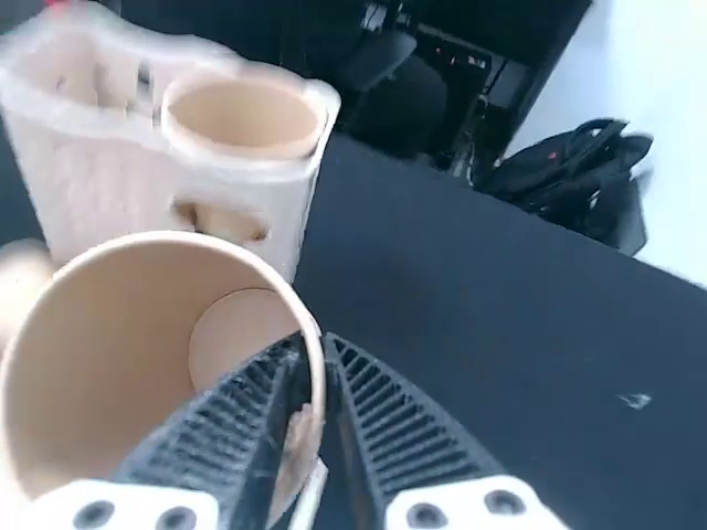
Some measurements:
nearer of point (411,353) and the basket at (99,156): the basket at (99,156)
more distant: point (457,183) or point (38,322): point (457,183)
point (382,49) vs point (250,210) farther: point (382,49)
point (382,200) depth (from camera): 460 mm
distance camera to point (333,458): 299 mm
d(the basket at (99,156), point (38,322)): 111 mm
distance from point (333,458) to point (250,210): 161 mm
